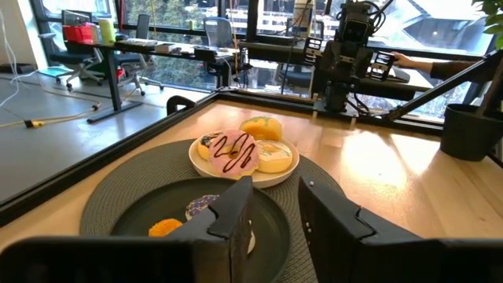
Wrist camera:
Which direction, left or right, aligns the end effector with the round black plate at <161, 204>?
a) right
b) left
b

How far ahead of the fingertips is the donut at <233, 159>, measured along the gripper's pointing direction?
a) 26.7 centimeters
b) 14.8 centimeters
a

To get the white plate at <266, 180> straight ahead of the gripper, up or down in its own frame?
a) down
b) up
a

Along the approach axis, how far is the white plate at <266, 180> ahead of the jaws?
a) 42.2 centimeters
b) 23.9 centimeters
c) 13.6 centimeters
b

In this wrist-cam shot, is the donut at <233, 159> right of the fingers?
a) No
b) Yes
a

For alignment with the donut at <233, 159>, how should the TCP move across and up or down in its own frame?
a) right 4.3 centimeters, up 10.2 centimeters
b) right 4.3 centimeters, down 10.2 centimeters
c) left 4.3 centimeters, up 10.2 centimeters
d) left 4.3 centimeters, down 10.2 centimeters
d

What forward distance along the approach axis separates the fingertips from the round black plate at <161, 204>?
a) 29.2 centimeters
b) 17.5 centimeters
b

